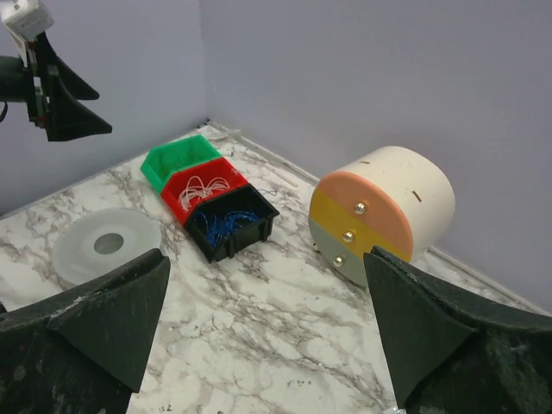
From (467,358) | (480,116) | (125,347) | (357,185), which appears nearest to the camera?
(467,358)

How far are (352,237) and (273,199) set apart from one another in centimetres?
31.0

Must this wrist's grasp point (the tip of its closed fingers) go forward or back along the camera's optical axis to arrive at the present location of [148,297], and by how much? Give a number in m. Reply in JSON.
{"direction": "back", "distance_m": 0.022}

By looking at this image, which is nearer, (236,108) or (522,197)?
(522,197)

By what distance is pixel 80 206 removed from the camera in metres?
0.808

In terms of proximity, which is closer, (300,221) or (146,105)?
(300,221)

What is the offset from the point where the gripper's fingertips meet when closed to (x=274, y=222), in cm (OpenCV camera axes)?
(-0.4, 1.2, 68.8)

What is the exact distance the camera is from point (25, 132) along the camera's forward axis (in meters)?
0.753

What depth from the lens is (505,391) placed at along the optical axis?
0.198ft

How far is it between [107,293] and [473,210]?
2.588 feet

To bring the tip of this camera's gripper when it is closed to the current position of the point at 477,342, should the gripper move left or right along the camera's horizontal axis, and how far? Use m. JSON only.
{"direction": "right", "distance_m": 0.044}

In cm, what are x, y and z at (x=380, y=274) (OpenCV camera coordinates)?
(3.8, 2.4, 12.7)

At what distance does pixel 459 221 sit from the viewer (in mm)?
762

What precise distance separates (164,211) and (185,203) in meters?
0.055

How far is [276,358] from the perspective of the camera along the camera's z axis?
59.9 centimetres

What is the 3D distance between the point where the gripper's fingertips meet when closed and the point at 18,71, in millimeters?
457

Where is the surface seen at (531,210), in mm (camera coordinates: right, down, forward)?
(493, 1, 650)

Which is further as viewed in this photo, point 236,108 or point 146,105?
point 236,108

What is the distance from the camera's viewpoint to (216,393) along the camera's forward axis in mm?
548

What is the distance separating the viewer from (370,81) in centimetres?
73.2

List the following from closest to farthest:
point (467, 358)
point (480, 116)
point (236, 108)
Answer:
point (467, 358) < point (480, 116) < point (236, 108)

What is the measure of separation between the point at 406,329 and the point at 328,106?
79.3 cm

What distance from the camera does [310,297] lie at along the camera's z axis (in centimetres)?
69.5

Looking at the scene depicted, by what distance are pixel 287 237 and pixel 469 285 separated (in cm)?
43.2

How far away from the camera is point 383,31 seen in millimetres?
662

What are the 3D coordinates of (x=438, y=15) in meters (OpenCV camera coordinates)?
(0.282, -0.341, 0.589)

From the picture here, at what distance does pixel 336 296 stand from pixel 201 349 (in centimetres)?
28.7
